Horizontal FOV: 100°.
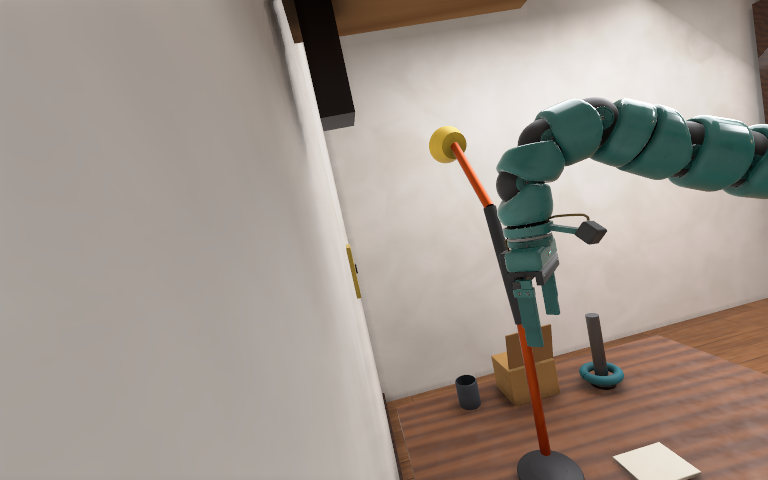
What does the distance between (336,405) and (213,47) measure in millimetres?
143

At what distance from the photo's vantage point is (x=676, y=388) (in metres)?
0.907

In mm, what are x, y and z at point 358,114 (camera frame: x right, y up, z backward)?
(-185, 911, -2347)

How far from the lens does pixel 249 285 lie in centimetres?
6.8

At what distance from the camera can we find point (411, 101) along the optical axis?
7.825 ft

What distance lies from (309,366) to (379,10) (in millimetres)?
329

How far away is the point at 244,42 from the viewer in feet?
0.400

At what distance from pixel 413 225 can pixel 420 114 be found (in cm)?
82.4

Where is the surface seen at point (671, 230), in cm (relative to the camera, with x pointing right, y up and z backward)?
(239.7, 7.9, -269.4)

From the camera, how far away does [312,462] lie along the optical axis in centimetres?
8.6

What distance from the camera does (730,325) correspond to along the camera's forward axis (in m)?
2.541

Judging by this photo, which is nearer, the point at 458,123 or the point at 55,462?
the point at 55,462

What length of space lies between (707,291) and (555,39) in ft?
8.116

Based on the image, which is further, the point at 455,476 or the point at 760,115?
the point at 760,115

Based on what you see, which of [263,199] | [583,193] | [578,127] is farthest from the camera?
[583,193]

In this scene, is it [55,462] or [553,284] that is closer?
[55,462]

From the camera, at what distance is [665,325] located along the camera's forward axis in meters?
2.740

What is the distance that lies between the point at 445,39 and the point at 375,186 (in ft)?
3.945

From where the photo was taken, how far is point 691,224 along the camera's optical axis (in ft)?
8.898

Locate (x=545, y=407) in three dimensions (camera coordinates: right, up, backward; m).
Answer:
(0.471, -0.489, -0.942)

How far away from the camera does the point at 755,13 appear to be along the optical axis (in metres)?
2.593

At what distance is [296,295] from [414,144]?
2420 mm

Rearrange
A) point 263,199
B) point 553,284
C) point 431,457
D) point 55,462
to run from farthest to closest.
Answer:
point 431,457 > point 553,284 > point 263,199 > point 55,462
